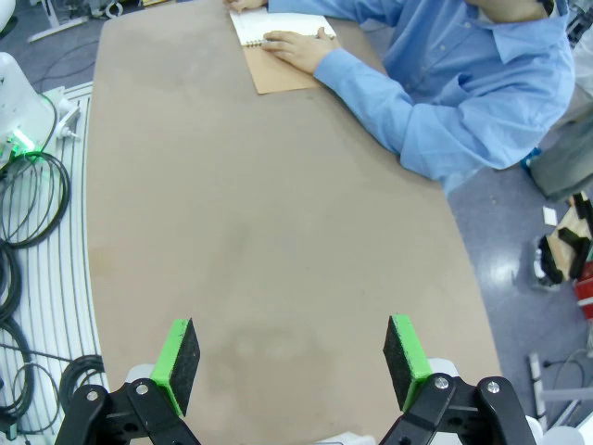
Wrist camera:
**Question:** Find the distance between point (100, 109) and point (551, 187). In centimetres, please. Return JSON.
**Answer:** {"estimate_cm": 226.3}

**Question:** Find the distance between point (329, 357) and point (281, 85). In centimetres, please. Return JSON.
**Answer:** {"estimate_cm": 46.9}

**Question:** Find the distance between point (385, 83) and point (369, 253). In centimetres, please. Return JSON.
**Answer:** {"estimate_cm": 29.6}

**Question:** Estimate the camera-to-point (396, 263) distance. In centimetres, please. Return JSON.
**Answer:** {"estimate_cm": 50.3}

